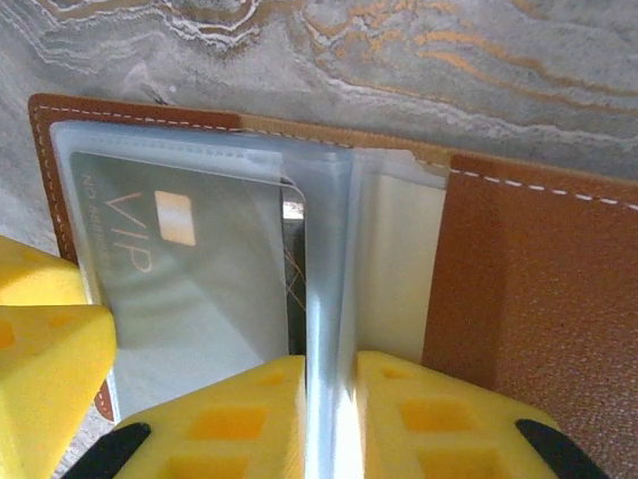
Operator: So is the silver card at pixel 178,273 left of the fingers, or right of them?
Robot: left
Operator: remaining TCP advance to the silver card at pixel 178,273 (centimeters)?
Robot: 1.1 centimetres
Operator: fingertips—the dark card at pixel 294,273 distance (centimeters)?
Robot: 2.5 centimetres
